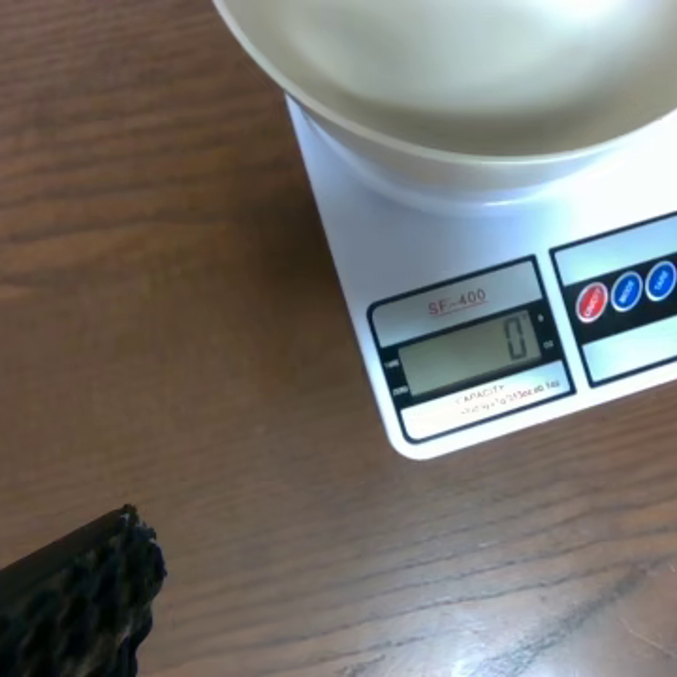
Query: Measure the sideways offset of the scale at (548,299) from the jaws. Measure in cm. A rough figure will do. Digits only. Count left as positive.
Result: -5
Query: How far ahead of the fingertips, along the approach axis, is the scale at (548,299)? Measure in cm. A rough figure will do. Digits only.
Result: 15
